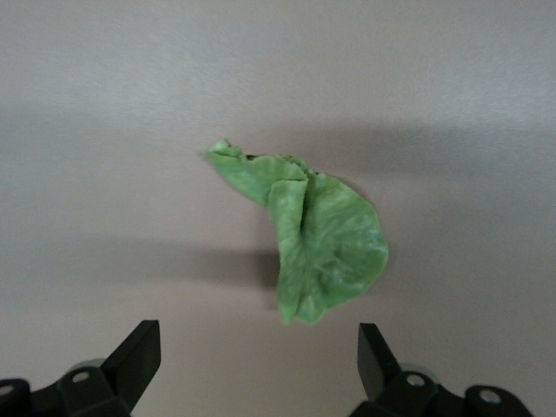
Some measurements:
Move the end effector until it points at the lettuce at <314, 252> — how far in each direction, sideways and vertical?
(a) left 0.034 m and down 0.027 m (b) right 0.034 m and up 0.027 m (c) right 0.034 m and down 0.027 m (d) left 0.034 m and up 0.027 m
(b)
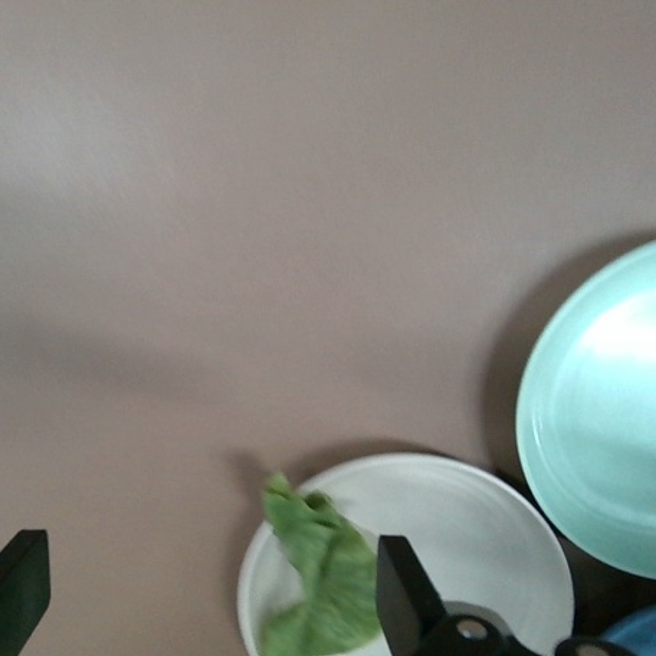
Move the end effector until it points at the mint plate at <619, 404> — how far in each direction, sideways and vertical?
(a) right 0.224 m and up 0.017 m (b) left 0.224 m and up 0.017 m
(a)
